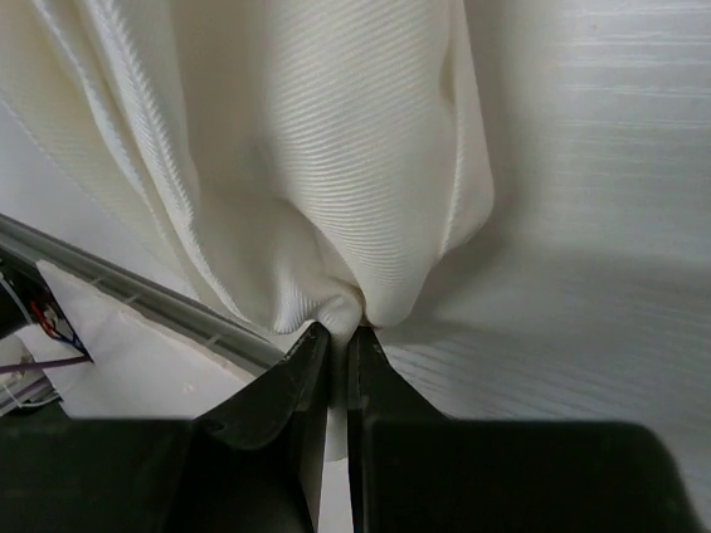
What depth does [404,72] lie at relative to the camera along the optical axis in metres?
0.099

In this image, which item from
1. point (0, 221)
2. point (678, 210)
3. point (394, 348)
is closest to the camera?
point (678, 210)

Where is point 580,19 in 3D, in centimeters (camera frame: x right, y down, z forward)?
(3.8, -4.2, 8.3)

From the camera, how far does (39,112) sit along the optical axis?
132mm

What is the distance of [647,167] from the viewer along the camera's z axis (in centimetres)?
8.7

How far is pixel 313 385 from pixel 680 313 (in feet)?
0.244

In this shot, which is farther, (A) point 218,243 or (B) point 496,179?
(A) point 218,243

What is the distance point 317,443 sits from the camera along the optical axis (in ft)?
0.328

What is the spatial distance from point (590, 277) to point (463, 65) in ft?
0.169

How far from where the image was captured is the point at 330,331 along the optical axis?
0.137 m

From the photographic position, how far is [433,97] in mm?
101

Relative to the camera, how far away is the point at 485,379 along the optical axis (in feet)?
0.468

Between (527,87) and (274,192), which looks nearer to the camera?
(527,87)

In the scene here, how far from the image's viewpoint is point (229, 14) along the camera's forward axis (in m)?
0.113

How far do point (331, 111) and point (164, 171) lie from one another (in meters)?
0.048

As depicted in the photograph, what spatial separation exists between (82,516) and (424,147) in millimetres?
92

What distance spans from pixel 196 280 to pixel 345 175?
0.070 meters

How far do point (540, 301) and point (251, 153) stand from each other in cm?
8.3

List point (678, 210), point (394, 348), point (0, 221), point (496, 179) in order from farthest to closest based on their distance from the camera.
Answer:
point (0, 221)
point (394, 348)
point (496, 179)
point (678, 210)

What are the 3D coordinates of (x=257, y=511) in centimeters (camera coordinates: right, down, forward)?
(-1.2, 2.9, 5.7)

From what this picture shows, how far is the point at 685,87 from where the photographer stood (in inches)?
3.08

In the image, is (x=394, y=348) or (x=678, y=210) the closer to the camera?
(x=678, y=210)

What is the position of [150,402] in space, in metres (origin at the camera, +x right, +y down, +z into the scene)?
(-0.180, 0.120, 0.430)
